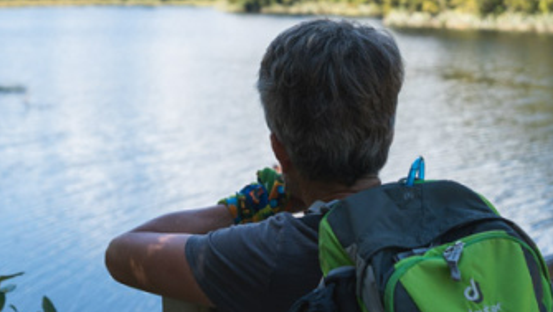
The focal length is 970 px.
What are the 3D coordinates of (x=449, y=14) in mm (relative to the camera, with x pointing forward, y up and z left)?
(62368, 9228, -11264)

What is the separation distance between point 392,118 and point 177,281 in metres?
0.39

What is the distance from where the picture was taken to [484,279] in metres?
1.19

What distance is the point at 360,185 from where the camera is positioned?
4.63 feet

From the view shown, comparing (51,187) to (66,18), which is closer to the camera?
(51,187)

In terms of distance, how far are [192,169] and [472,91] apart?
35.0 ft

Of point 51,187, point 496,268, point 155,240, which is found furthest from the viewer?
point 51,187

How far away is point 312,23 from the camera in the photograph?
1400 mm

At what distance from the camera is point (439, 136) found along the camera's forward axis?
17026mm

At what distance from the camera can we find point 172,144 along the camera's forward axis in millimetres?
16602

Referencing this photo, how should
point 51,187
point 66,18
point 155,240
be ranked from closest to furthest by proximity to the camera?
point 155,240, point 51,187, point 66,18

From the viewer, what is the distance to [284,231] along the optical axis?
135 cm

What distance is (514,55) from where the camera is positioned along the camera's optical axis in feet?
109

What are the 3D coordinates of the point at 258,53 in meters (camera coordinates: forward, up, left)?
(36.25, 3.86, 0.68)

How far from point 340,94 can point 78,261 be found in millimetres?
8550

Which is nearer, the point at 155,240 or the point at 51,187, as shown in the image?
the point at 155,240

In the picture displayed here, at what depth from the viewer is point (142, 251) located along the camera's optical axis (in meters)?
1.46

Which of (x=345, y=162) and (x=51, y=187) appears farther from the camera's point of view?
(x=51, y=187)

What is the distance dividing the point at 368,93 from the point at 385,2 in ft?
229

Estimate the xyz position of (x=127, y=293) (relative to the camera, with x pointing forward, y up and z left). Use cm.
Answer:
(854, -120, 130)

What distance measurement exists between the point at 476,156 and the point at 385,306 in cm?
1429

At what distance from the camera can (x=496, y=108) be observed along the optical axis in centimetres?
2021

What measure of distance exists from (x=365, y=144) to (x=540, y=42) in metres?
40.1
